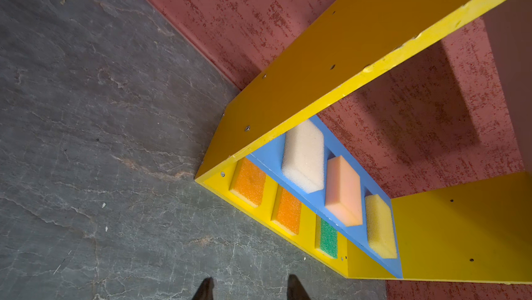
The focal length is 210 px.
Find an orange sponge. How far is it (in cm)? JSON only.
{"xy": [247, 186], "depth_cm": 41.0}
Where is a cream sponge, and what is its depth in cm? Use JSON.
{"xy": [303, 164], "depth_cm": 30.8}
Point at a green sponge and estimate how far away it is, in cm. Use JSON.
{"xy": [325, 236], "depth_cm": 53.4}
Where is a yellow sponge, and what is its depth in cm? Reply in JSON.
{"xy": [379, 221], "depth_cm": 43.5}
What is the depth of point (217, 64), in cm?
53.2
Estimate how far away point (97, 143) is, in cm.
29.5
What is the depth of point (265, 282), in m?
0.409
